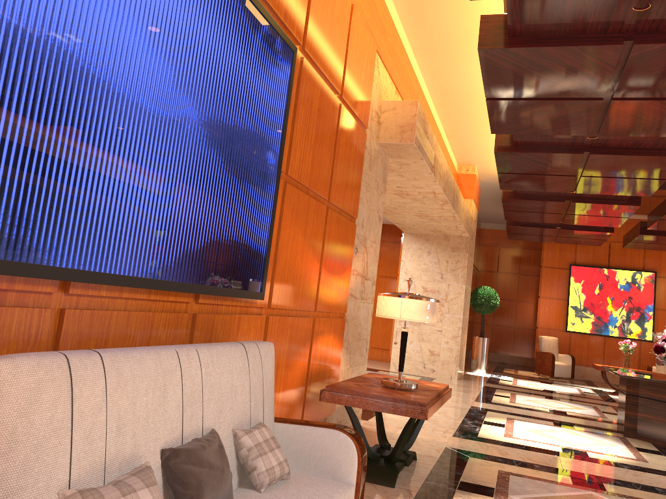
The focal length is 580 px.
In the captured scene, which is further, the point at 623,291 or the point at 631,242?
the point at 623,291

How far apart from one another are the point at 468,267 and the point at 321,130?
812 centimetres

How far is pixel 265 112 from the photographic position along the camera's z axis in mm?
3001

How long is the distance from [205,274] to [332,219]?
186 centimetres

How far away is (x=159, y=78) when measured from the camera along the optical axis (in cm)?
215

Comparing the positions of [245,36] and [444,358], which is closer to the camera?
[245,36]

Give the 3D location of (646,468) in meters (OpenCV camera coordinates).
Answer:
(2.87, 2.22, 5.28)

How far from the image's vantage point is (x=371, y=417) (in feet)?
20.2

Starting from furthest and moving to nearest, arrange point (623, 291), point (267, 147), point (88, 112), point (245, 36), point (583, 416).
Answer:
point (623, 291), point (583, 416), point (267, 147), point (245, 36), point (88, 112)

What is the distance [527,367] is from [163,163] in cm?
1604

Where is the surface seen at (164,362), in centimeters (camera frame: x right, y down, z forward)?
(-57, 46, 195)

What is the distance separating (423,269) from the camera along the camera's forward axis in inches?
448

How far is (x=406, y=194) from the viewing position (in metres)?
7.86

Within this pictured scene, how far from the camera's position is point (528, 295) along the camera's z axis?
17.2m

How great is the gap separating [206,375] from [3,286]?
2.67 ft

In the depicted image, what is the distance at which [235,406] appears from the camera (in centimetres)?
235

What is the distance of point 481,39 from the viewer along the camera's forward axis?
180 inches

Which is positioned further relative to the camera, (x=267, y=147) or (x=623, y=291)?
(x=623, y=291)

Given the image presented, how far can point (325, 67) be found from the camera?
3935mm

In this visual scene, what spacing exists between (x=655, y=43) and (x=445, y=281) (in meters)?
7.45

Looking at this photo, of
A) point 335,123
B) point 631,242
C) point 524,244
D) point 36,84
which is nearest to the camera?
point 36,84

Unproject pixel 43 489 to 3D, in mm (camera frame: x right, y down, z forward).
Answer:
(-714, 649, 1421)

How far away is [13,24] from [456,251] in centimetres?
1030
